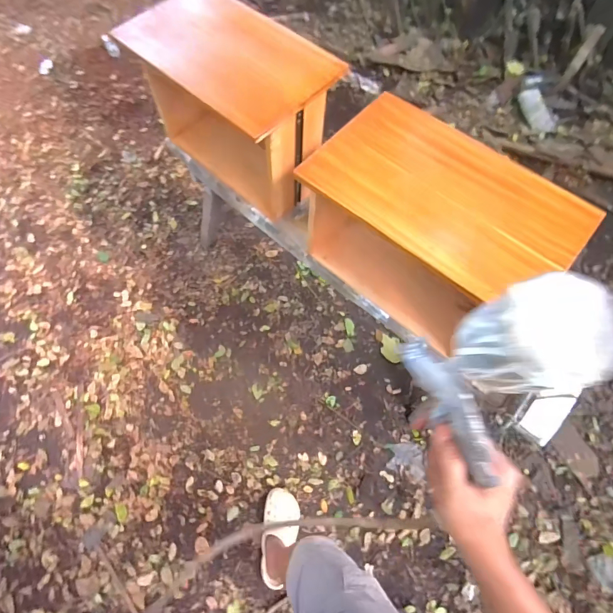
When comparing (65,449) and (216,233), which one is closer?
(65,449)

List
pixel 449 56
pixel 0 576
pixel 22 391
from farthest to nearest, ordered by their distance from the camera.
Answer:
pixel 449 56 > pixel 22 391 > pixel 0 576

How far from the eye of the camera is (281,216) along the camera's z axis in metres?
1.140

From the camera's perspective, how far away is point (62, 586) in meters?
1.050

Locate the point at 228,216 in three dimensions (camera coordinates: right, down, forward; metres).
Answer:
(-0.322, -0.366, 1.512)

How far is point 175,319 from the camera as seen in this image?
1.399m

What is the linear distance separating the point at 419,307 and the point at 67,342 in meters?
1.265

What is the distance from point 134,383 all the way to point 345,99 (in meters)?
1.626

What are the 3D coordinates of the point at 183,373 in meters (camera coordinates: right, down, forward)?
(-0.458, 0.249, 1.338)

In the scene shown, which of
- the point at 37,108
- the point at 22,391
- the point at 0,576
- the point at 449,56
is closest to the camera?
the point at 0,576

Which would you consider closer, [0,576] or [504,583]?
[504,583]

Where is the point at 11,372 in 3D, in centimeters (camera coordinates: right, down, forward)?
(-108.8, 24.4, 130.4)

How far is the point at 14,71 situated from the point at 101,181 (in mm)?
856

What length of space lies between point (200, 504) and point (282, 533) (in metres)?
0.281

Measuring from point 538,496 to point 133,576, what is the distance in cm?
128.9

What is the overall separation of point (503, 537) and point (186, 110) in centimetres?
122.1

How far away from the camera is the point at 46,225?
1.545 metres

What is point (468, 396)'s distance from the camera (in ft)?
1.028

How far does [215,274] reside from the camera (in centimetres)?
149.5

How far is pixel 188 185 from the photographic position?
1676mm

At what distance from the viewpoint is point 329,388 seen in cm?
134.7

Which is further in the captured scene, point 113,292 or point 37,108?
point 37,108

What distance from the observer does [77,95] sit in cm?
179.3
